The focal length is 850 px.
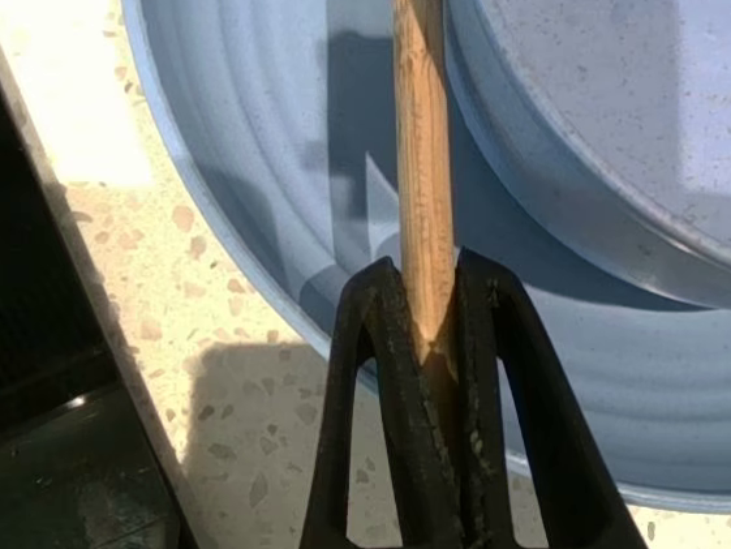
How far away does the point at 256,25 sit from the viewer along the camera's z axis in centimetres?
15.9

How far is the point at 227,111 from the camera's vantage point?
5.88 inches

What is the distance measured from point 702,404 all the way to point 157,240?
0.336 feet

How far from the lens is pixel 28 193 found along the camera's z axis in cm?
15.5

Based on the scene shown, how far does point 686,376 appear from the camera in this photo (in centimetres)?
14.9

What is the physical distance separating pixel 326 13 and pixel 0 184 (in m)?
0.07

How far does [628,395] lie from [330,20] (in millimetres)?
89

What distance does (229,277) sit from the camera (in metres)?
0.16

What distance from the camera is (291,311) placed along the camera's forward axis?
0.432 ft

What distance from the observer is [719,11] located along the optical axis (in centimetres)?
16.6

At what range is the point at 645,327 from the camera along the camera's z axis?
155 millimetres

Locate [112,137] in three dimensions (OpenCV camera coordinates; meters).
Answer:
(-0.048, -0.026, 0.161)

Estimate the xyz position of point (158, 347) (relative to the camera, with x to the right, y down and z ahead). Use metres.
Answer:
(-0.038, 0.014, 0.154)

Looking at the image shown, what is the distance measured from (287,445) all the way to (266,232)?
3.9 cm

